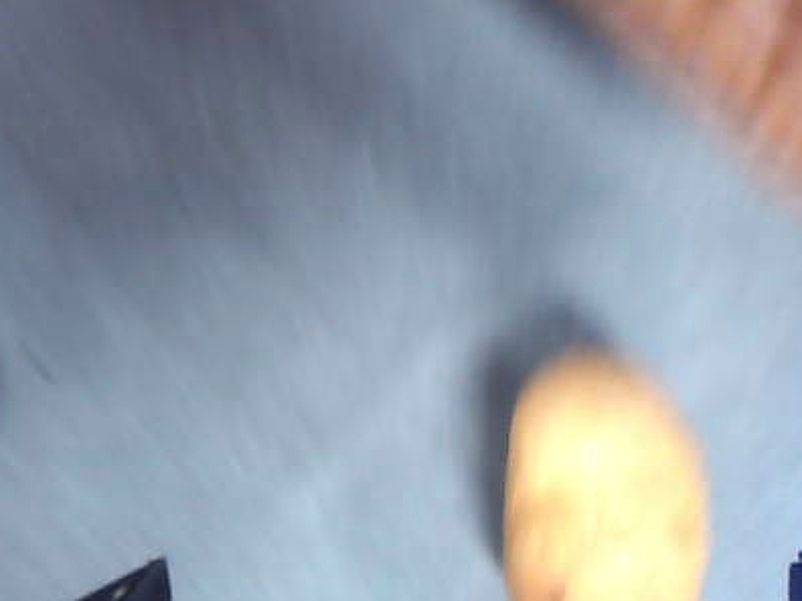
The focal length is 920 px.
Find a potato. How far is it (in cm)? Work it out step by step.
Pixel: (604, 523)
Opposite edges: (505, 518), (707, 528)
Apparent span = sqrt((707 - 505)**2 + (528 - 518)**2) = 202 px
Physical span ~ 5.7 cm
Distance = focal length * physical span / apparent span = 920 * 5.7 / 202 = 26.0 cm
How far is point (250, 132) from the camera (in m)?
0.29
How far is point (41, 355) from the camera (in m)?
0.29
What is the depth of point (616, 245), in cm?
29.8
